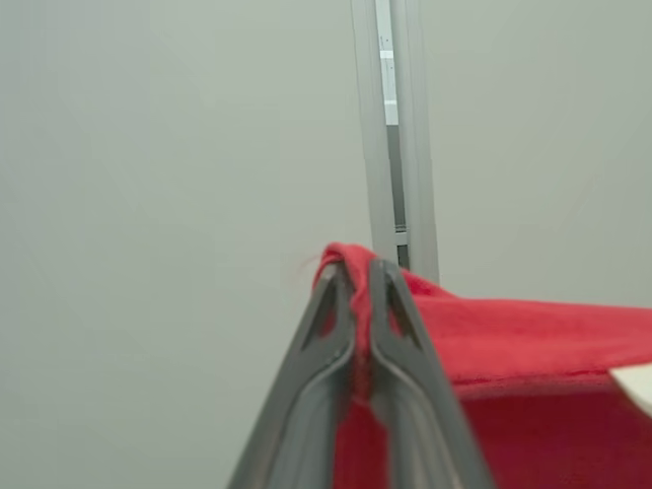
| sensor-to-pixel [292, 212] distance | 0.59m. |
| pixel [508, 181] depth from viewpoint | 0.63m. |
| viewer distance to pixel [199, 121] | 0.57m. |
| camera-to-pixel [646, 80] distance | 0.65m. |
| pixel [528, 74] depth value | 0.63m. |
